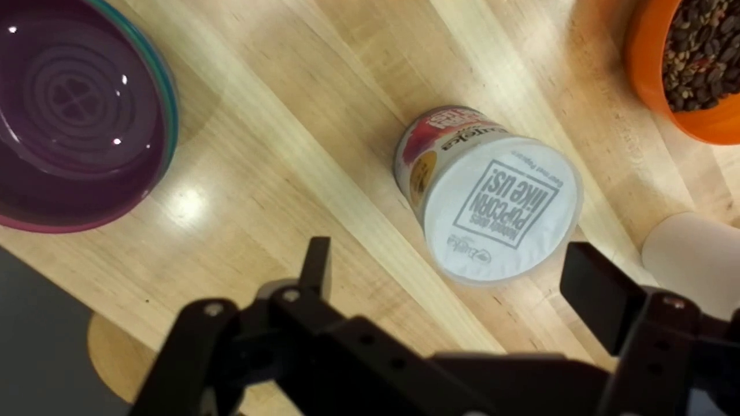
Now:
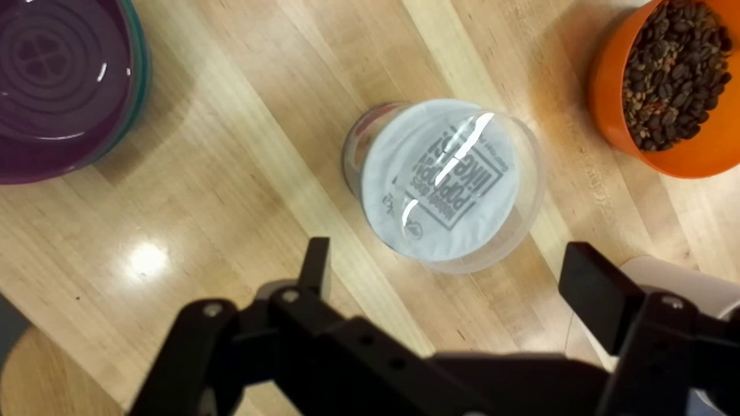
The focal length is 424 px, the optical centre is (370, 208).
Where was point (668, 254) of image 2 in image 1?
[708, 208]
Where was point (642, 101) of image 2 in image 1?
[685, 61]
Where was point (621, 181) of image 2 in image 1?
[660, 142]
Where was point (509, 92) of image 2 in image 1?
[539, 66]
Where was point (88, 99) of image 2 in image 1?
[125, 133]
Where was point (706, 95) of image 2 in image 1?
out of view
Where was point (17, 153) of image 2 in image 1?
[74, 194]
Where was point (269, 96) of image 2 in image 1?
[292, 102]
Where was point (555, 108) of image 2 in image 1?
[588, 76]
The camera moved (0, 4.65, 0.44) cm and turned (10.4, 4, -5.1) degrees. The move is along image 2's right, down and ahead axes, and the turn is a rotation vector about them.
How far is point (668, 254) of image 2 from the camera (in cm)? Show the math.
Same point in image 1: (708, 208)
Lens distortion: small
Corrected for the turn = (708, 208) rotated by (-10.4, -4, 5.1) degrees = (664, 312)
Disparity in y = 312 − 254 = 58 px
Pixels from centre = 312 − 208 = 104 px
Depth = (focal length × move down − pixels from centre × move ahead) / disparity = (424 × 4.65 − 104 × 0.44) / 58 = (1971.6 − 45.76) / 58 = 1925.84 / 58 = 33.2 cm
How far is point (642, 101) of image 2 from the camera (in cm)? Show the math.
Same point in image 1: (685, 61)
Lens distortion: small
Corrected for the turn = (685, 61) rotated by (-10.4, -4, 5.1) degrees = (638, 172)
Disparity in y = 172 − 101 = 71 px
Pixels from centre = 172 − 208 = -36 px
Depth = (focal length × move down − pixels from centre × move ahead) / disparity = (424 × 4.65 − (-36) × 0.44) / 71 = (1971.6 − (-15.84)) / 71 = 1987.44 / 71 = 28.0 cm
